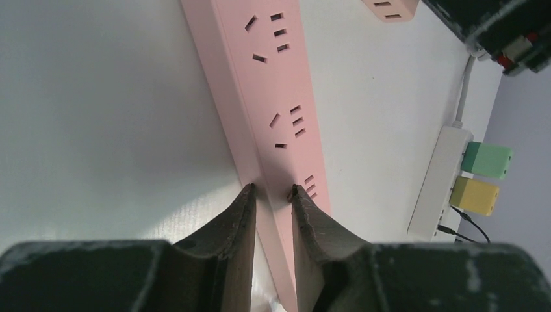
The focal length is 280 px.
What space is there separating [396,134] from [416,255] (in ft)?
0.910

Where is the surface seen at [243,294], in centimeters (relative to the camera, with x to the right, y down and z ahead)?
(-1.0, 4.1, 8.4)

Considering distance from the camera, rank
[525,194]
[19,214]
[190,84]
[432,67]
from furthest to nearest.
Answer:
1. [525,194]
2. [432,67]
3. [190,84]
4. [19,214]

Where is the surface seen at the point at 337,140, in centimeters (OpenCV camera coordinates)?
(4.7, -1.3, 21.7)

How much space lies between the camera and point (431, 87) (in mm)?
320

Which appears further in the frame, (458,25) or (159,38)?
(458,25)

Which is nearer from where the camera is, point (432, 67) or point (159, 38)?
point (159, 38)

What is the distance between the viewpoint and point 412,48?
0.265m

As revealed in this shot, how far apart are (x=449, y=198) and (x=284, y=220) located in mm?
319

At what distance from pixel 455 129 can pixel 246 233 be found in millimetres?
379

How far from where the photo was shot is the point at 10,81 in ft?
0.287

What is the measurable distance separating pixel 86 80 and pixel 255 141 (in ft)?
0.223

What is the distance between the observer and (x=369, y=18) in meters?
0.207

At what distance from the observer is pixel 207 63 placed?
121 mm

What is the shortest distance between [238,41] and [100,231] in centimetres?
9.7

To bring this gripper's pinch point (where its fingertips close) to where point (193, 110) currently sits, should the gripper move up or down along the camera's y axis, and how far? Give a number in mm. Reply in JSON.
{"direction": "up", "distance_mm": 40}

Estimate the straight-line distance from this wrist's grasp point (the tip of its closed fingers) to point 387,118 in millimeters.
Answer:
166

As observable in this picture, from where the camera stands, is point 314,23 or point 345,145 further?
point 345,145

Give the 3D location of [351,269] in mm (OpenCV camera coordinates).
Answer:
(11, 16, 41)

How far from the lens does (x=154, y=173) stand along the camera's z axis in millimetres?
126

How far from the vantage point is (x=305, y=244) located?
75 millimetres

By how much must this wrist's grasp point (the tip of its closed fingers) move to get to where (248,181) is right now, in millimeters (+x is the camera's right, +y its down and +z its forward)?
(-14, -5, 1)

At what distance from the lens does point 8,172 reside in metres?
0.092

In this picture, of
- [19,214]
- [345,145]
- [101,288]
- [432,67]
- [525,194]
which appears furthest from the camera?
[525,194]

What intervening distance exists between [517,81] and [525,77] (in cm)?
1.3

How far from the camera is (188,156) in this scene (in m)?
0.135

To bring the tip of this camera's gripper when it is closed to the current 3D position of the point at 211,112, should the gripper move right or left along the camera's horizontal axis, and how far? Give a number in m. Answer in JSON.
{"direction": "left", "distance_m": 0.031}
